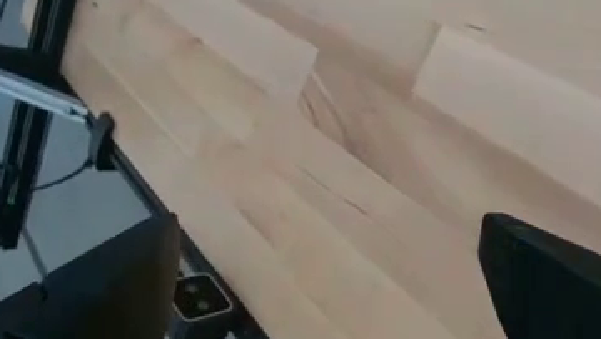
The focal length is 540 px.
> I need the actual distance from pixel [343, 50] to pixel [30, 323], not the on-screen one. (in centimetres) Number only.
30.2
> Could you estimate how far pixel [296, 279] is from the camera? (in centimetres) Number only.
37.2
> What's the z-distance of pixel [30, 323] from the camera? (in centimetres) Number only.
6.3
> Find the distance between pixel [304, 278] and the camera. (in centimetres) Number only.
36.7
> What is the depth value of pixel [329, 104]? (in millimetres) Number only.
352
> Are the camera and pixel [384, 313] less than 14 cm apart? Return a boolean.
False
